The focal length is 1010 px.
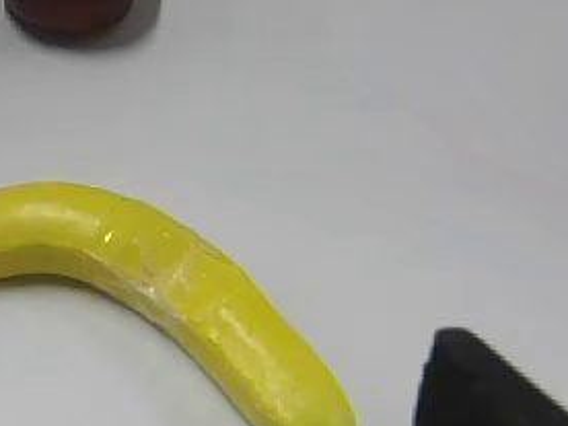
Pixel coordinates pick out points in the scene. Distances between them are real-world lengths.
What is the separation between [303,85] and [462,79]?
73 mm

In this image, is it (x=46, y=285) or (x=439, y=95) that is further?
(x=439, y=95)

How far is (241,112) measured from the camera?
0.462 meters

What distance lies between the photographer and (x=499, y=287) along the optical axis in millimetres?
408

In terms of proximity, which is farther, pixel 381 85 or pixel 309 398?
pixel 381 85

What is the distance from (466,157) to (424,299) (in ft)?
0.257

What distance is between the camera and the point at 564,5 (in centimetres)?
51.4

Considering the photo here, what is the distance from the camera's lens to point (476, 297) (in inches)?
15.90

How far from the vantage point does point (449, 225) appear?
42.6 centimetres

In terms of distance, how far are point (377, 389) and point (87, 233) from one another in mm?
122

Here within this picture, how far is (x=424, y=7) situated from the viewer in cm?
51.0

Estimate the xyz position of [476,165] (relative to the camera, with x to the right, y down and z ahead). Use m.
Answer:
(0.083, -0.020, 0.446)

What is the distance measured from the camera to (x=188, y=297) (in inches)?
14.14

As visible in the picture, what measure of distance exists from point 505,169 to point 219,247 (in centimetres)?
13.3

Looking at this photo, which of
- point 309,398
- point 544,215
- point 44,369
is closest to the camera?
point 309,398

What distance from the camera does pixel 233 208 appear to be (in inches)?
16.82

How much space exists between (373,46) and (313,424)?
21.9 cm

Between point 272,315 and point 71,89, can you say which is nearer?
point 272,315

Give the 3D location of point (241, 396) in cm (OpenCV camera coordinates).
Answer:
(-1.5, 6.4, 35.0)

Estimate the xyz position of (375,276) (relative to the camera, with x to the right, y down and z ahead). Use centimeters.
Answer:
(3.6, 2.6, 40.9)

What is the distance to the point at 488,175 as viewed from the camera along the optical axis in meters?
0.443

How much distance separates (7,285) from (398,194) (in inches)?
6.59

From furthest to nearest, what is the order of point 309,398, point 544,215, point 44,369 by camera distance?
point 544,215 → point 44,369 → point 309,398
